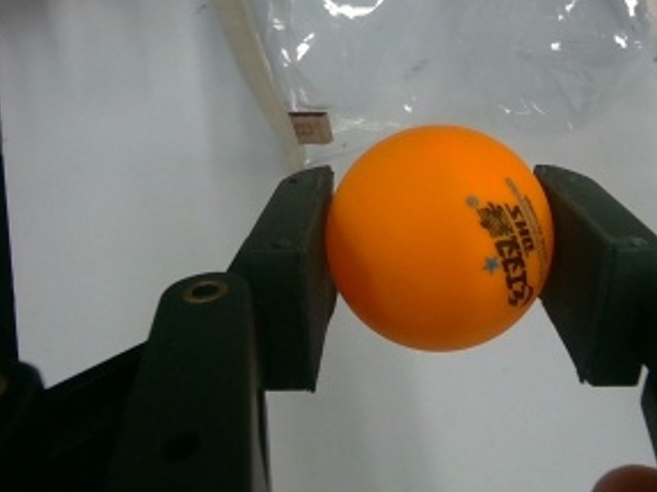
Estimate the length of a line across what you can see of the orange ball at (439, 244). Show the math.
True size ≈ 4.3 cm
Edge pixels: (439, 127), (439, 351)
Size in the image = 351 - 127 = 224 px
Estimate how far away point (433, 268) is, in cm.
8.4
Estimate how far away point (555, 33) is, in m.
0.289
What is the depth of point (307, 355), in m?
0.081
